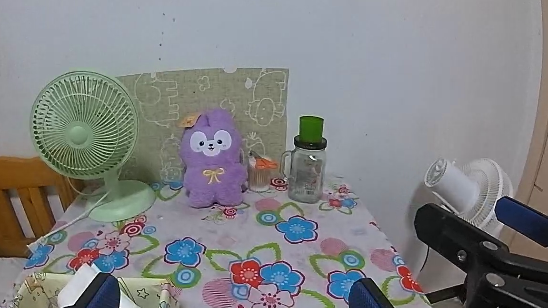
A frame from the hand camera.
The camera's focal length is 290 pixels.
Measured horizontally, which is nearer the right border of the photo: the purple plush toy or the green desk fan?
The purple plush toy.

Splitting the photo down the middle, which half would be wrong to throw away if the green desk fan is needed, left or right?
Left.

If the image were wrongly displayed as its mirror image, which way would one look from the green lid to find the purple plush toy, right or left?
Right.

